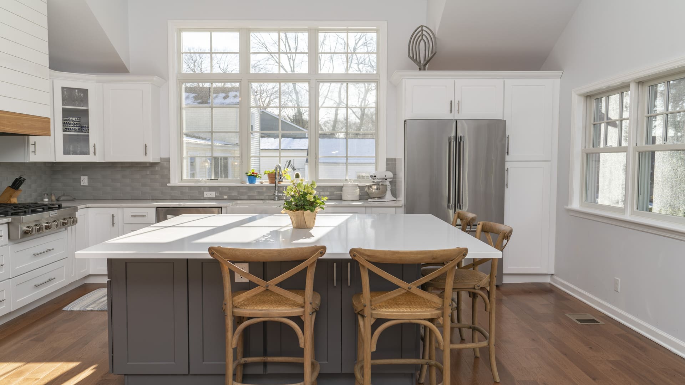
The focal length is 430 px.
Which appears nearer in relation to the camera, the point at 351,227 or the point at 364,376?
the point at 364,376

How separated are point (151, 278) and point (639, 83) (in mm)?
3957

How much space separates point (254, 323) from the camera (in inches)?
85.2

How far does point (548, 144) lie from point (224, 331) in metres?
3.93

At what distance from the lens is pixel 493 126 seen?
4578 mm

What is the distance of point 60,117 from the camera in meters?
4.68

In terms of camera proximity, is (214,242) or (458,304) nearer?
(214,242)

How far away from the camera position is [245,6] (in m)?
5.23

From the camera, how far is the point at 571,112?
14.7 feet

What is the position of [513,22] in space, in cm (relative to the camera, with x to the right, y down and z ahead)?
(184, -182, 466)

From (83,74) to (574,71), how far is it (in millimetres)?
5227

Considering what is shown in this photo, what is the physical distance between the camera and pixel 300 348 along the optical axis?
250cm

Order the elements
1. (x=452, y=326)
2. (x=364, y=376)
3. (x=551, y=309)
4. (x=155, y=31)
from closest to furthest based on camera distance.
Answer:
(x=364, y=376)
(x=452, y=326)
(x=551, y=309)
(x=155, y=31)

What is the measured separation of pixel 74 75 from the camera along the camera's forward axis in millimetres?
4703

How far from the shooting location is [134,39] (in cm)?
525

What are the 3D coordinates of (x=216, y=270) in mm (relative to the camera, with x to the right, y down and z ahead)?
(-707, 435, 2432)

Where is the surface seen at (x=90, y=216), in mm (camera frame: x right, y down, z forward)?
(-2739, 262, 4711)

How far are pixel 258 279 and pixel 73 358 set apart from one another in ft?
6.01

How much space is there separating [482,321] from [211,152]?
372cm

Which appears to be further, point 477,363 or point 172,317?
point 477,363

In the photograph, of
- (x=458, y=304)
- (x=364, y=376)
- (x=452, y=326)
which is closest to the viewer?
(x=364, y=376)

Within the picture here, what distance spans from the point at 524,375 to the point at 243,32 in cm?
474

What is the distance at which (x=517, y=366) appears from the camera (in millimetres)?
2828
